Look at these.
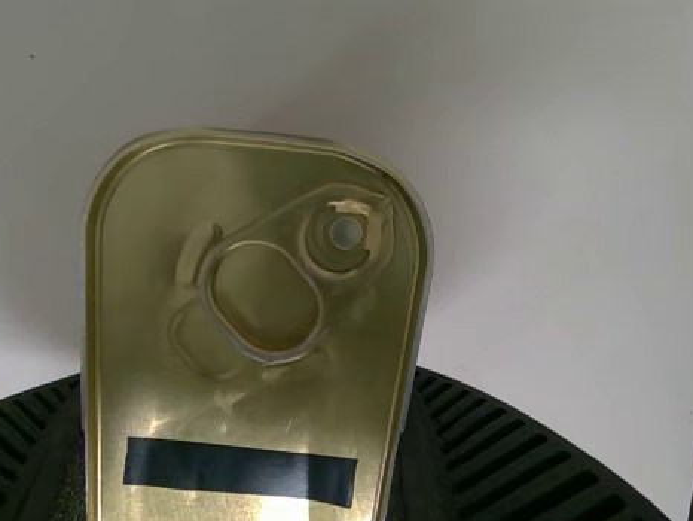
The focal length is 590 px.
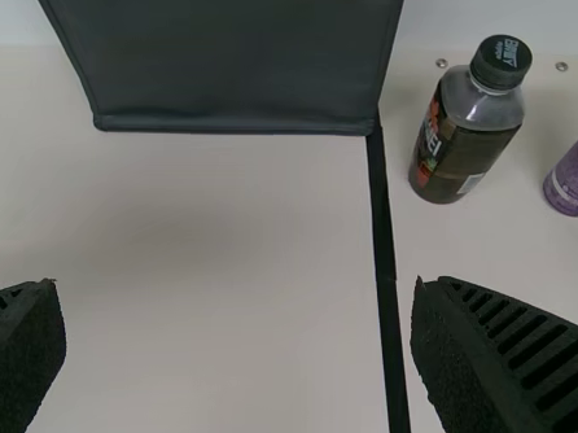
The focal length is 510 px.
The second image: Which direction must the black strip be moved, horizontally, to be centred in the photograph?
left

